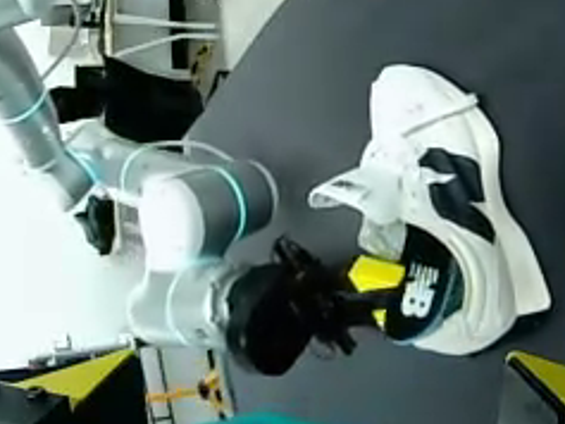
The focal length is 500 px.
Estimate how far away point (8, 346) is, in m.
2.680
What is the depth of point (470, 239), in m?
0.396
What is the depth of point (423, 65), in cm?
52.5
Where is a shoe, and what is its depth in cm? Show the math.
Location: (427, 194)
Edge pixels: (366, 250), (499, 171)
Size in the image = √((499 - 366)² + (250 - 171)²) = 155 px
True size ≈ 13.8 cm
Distance = focal length × true size / size in the image = 500 × 13.8 / 155 = 44.5 cm
